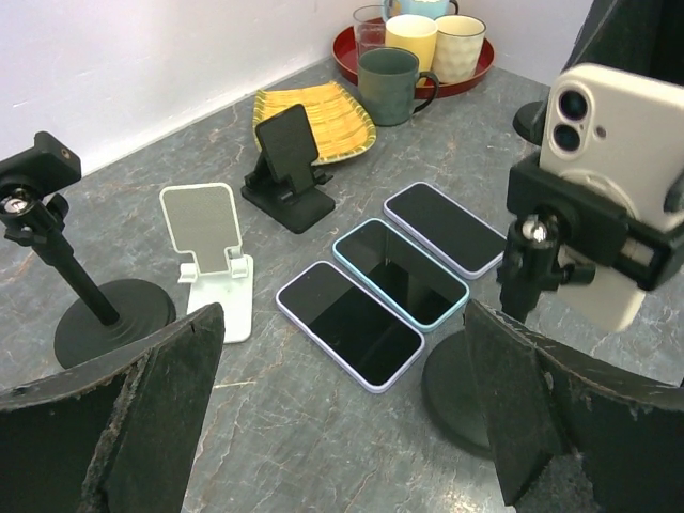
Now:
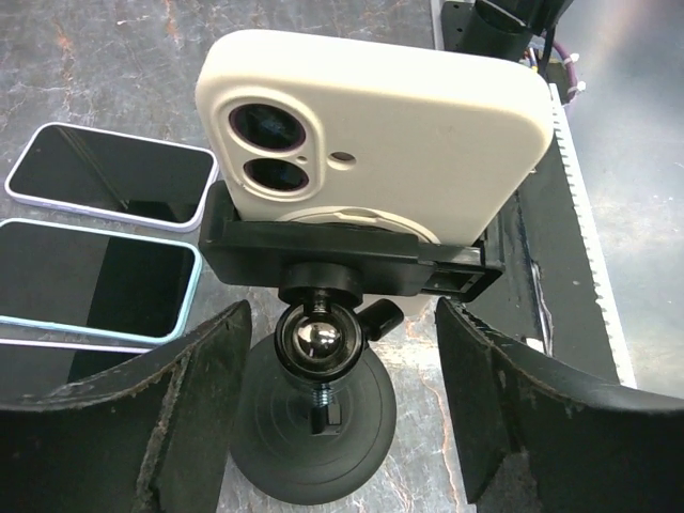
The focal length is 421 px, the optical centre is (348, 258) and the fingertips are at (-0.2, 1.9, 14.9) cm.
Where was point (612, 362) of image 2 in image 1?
out of view
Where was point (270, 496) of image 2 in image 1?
[450, 442]
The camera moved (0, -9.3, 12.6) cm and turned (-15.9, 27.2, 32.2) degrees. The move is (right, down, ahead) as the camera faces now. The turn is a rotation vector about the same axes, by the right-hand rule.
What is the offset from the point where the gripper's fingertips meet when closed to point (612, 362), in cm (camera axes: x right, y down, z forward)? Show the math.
Match in image 1: out of view, so can't triangulate
Estimated depth ≈ 31.1 cm
Right of the camera ≈ 19.8 cm
Down from the camera ≈ 7.8 cm
Offset = (right, down, depth) - fingertips = (19.8, 7.8, 31.1) - (-0.2, 1.9, 14.9) = (20.0, 5.9, 16.2) cm
Between the fingers? no
